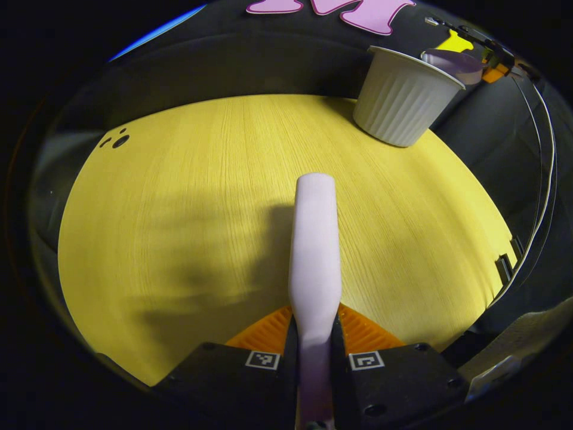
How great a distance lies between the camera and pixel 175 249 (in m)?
0.211

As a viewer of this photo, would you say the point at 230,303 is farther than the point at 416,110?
No

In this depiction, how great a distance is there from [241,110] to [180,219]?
32.2 cm

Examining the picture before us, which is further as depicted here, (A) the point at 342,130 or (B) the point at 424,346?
(A) the point at 342,130

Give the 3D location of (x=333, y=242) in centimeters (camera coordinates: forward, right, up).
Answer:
(12.4, 3.2, -2.1)

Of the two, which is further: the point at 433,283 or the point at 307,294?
the point at 433,283

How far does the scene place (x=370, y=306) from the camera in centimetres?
19.9

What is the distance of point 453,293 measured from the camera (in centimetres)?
20.7

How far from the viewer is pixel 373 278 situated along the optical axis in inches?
8.65

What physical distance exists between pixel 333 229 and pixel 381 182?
24.0 centimetres

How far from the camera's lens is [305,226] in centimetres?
13.0

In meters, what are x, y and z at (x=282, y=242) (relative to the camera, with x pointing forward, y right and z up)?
(0.235, -0.006, -0.039)

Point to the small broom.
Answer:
[314,239]

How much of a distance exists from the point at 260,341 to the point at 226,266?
0.139 m

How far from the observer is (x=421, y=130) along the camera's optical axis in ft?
1.065

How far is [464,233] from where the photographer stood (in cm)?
27.6

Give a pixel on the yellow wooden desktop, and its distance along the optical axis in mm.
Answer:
[181, 209], 239 mm

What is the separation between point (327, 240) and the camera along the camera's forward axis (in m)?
0.122

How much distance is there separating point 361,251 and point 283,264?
0.106 meters
